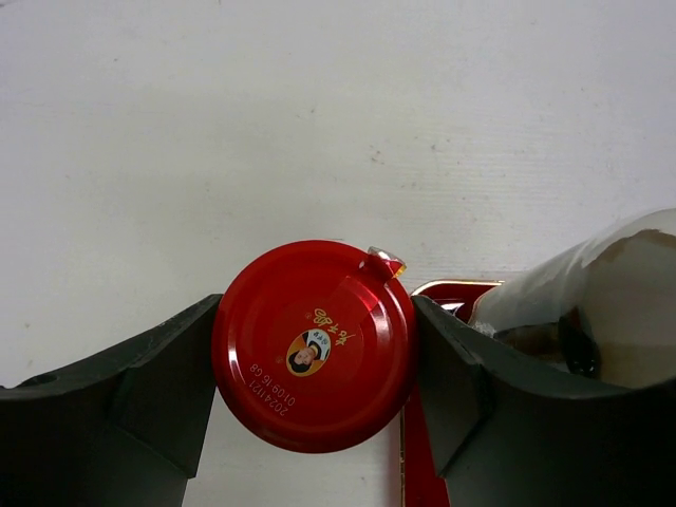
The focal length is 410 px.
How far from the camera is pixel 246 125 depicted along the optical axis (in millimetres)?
299

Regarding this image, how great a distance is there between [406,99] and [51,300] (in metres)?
0.283

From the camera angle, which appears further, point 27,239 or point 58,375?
point 27,239

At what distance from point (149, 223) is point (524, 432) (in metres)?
0.269

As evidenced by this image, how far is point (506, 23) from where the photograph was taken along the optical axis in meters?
0.326

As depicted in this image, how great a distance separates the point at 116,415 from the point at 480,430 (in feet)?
0.232

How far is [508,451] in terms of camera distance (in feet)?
0.231

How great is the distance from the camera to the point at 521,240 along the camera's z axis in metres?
0.279

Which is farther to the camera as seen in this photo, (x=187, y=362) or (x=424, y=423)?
(x=424, y=423)

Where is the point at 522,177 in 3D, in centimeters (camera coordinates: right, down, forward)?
(13.6, -5.8, 29.1)

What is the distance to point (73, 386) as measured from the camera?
69 millimetres

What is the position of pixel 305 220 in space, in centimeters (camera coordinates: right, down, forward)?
(-1.7, -2.7, 28.1)

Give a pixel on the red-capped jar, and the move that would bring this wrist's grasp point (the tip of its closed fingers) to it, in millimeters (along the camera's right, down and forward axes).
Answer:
[313,344], offset (0, 9, -24)

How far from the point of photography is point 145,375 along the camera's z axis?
8.7cm

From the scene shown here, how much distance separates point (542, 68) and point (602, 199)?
0.113 metres

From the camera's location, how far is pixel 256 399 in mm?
121

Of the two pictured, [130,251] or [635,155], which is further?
[635,155]

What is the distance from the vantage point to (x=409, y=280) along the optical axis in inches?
10.66
